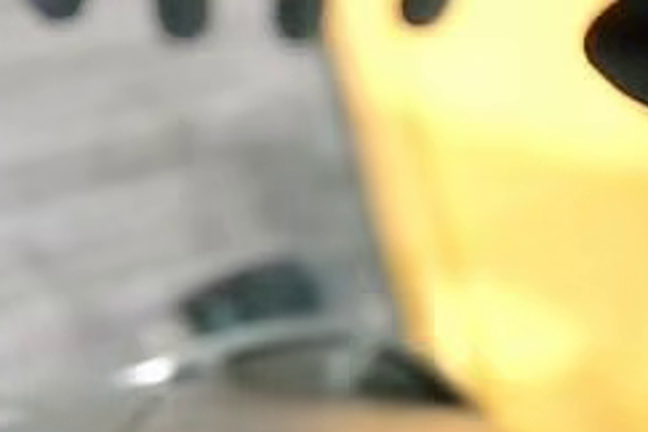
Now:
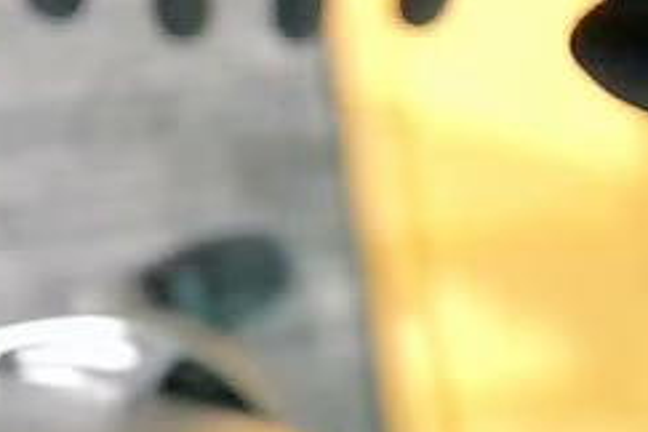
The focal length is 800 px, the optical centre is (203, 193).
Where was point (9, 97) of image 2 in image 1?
[31, 148]
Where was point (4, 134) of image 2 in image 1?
[29, 185]
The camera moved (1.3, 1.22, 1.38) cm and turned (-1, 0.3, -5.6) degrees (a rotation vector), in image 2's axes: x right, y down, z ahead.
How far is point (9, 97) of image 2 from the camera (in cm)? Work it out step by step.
Same point in image 1: (31, 148)
Lens distortion: small
Without the rotation = (31, 148) rotated by (1, -0.3, 5.6) degrees = (32, 117)
Parallax in x = 32 - 9 = 23 px
Pixels from centre = 32 - 203 = -171 px
Depth = (focal length × move right - pixels from centre × move ahead) / parallax = (800 × 1.3 - (-171) × 1.38) / 23 = (1040 - (-235.98)) / 23 = 1275.98 / 23 = 55.5 cm
